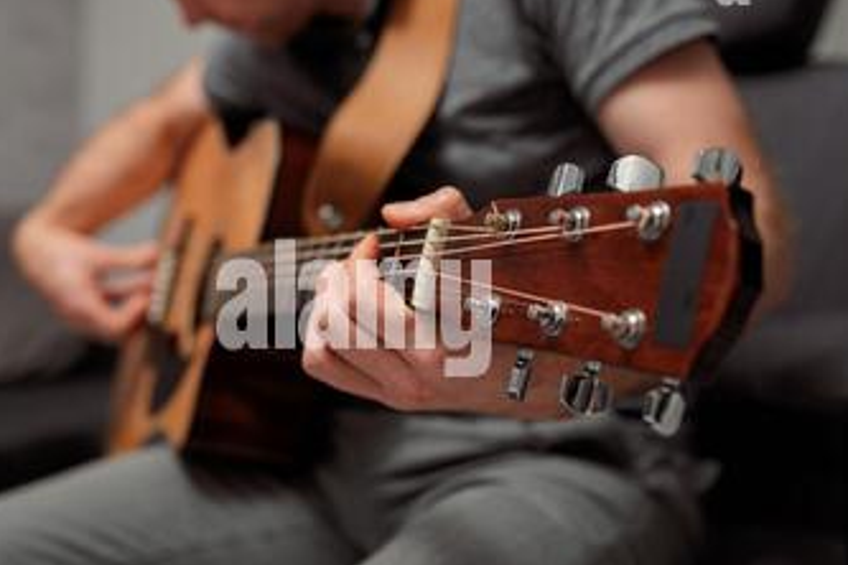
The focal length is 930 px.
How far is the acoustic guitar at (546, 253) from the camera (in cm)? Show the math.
Edges: (157, 286), (744, 327)
Physical size ~ 25.1 cm
Apparent size = sqrt((744 - 157)**2 + (327 - 286)**2) = 588 px
Depth = focal length * physical size / apparent size = 930 * 25.1 / 588 = 39.7 cm
